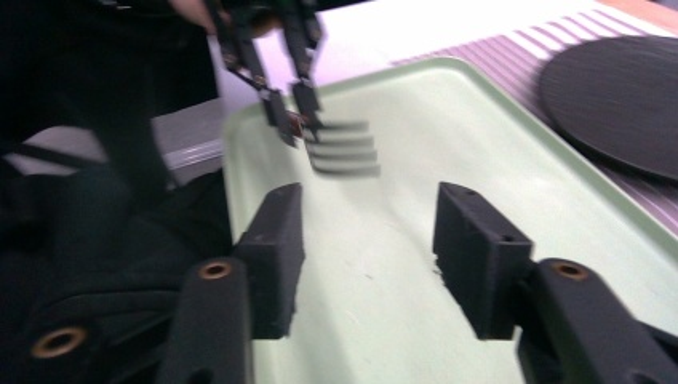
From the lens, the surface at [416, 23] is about 18.2 inches away.
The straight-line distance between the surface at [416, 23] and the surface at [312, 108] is 12.4 inches.
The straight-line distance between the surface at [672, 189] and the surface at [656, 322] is 4.5 inches.
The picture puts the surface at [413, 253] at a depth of 9.4 inches.
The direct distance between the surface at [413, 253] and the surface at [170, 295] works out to 6.2 inches.
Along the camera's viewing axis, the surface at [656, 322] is 7.5 inches out.
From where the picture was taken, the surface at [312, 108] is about 8.9 inches away.
